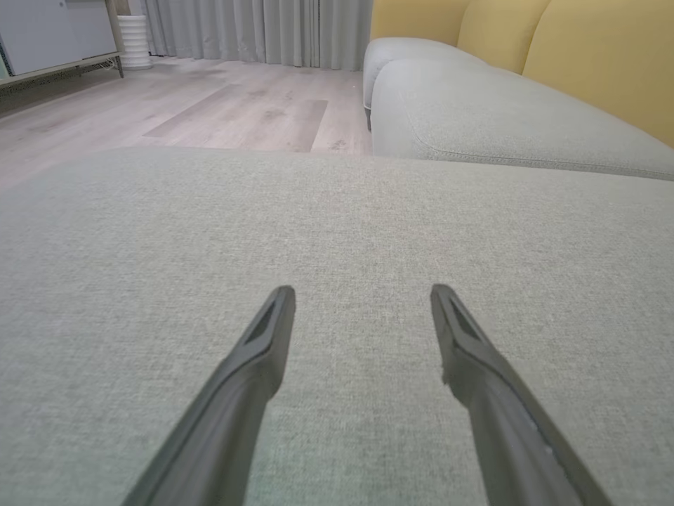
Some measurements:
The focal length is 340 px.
Q1. Find the distance between the spot at (474, 259) and the camera.
A1. The distance between the camera and the spot at (474, 259) comes out to 21.4 cm.

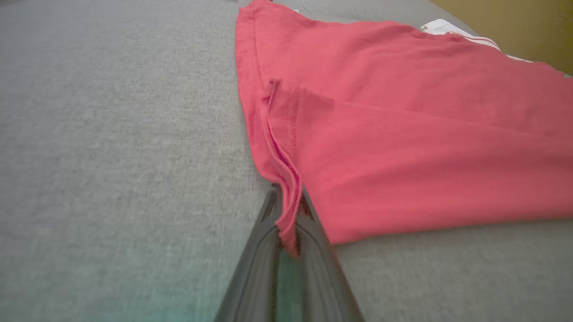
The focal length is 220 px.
Q2. Find the distance between the spot at (399, 132) and the camera.
A2. The distance between the camera and the spot at (399, 132) comes out to 13.7 cm.

